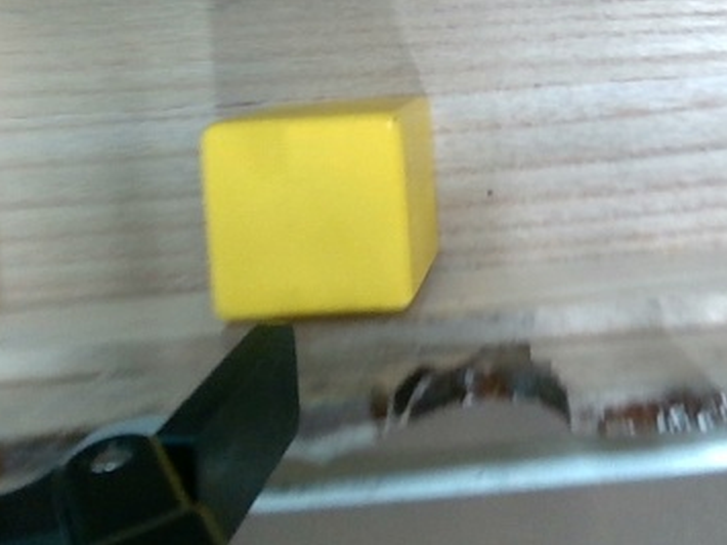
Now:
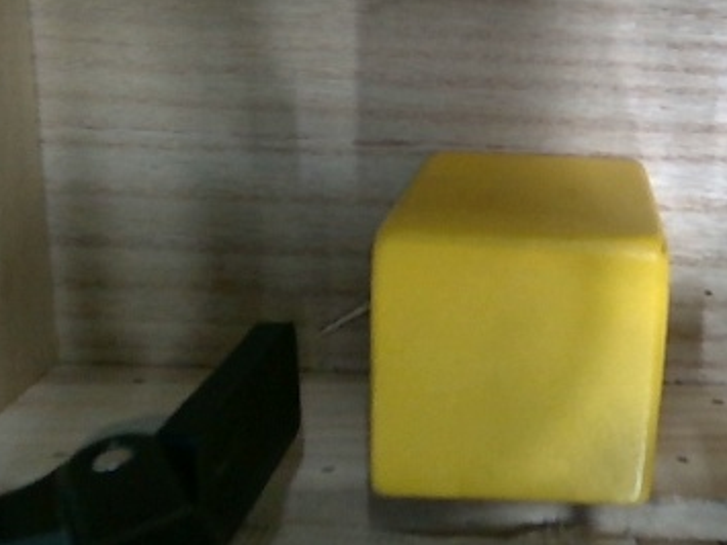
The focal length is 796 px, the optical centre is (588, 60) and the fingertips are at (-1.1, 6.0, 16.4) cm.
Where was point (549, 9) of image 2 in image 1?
out of view
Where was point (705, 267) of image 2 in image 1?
[484, 173]
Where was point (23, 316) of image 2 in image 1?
out of view
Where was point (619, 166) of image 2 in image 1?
[404, 97]
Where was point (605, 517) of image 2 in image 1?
[397, 334]
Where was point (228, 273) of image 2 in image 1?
[128, 218]
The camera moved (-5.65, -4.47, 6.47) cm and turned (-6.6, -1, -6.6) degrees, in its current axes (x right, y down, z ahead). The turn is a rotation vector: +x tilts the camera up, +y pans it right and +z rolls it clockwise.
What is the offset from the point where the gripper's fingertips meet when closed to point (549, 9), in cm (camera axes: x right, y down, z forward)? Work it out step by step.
Same point in image 1: out of view, so can't triangulate
Depth ≈ 17.1 cm
Right of the camera = (x - centre x) * depth / focal length = (549 - 588) * 17.1 / 796 = -0.8 cm
Down from the camera = (y - centre y) * depth / focal length = (9 - 60) * 17.1 / 796 = -1.1 cm
From the fingertips = (right, down, depth) - fingertips = (-0.8, -1.1, 17.1) - (-1.1, 6.0, 16.4) = (0.3, -7.1, 0.7) cm
Between the fingers? no
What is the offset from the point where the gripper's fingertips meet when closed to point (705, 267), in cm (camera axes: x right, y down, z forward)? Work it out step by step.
Same point in image 1: (484, 173)
Lens distortion: small
With the camera's turn undone = (484, 173) rotated by (6.6, 1, 6.6) degrees = (492, 69)
Parallax in x = 492 - 705 = -213 px
Pixels from centre = 492 - 588 = -96 px
Depth = (focal length * move right - pixels from centre * move ahead) / parallax = (796 * (-5.65) - (-96) * 6.47) / (-213) = (-4497.4 - (-621.12)) / (-213) = -3876.28 / (-213) = 18.2 cm
Right of the camera = (x - centre x) * depth / focal length = (705 - 588) * 18.2 / 796 = 2.7 cm
Down from the camera = (y - centre y) * depth / focal length = (267 - 60) * 18.2 / 796 = 4.7 cm
From the fingertips = (right, down, depth) - fingertips = (2.7, 4.7, 18.2) - (-1.1, 6.0, 16.4) = (3.8, -1.3, 1.8) cm
Between the fingers? no
